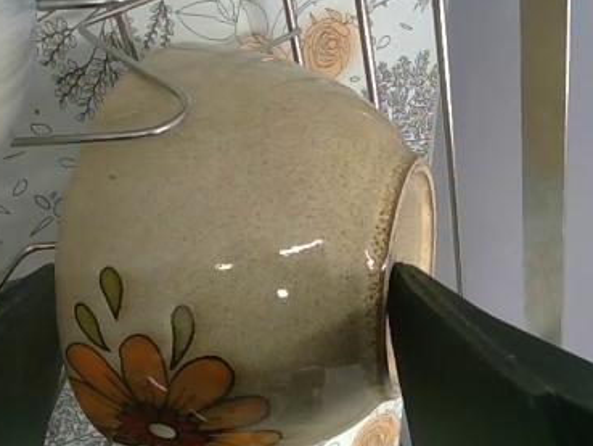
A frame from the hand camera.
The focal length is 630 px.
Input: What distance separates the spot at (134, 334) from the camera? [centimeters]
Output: approximately 12.4 centimeters
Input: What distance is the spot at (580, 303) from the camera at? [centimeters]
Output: approximately 34.0 centimeters
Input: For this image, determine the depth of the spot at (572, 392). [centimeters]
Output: approximately 7.9 centimeters
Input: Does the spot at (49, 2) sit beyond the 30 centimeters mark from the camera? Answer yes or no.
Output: no
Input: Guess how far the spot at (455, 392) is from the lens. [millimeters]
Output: approximately 105 millimeters
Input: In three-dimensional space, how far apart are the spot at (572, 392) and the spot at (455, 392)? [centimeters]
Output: approximately 2.8 centimeters
